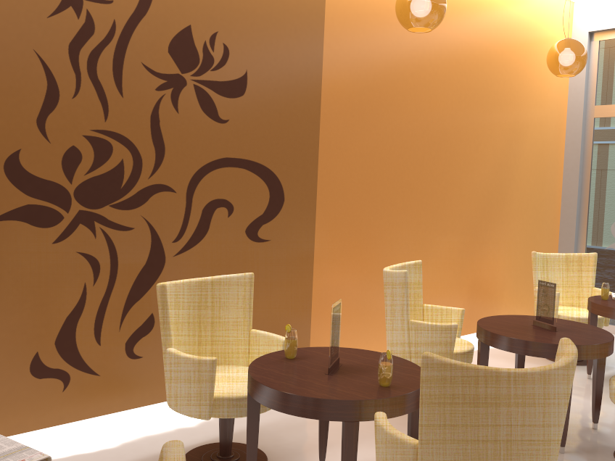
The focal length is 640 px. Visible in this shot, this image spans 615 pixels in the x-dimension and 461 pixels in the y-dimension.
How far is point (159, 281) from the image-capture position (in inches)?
165

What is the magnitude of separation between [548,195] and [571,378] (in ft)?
18.2

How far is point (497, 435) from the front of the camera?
86.2 inches

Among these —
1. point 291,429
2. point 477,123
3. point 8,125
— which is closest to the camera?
point 8,125

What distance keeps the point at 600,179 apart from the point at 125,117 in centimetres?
572

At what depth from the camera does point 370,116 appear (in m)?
5.37

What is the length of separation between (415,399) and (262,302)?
2.06 m

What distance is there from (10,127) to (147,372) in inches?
67.7

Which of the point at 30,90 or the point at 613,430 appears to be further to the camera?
the point at 613,430

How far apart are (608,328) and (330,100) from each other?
4.59 m

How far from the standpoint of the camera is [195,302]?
384cm

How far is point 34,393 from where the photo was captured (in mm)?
3723

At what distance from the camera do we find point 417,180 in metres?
5.84

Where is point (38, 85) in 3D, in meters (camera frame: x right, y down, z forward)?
(-1.49, -0.81, 3.58)

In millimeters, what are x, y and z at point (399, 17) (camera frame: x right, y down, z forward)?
(533, -1226, 3662)

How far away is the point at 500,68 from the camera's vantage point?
21.6 ft

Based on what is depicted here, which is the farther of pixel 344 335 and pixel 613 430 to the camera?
pixel 344 335

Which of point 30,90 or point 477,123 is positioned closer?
point 30,90

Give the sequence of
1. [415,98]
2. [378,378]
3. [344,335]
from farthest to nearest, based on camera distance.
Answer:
[415,98] → [344,335] → [378,378]

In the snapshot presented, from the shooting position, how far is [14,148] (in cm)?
353

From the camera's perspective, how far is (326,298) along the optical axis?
205 inches

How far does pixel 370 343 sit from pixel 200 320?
2161mm

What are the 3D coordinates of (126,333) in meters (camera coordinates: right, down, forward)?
(-1.13, 0.64, 4.07)
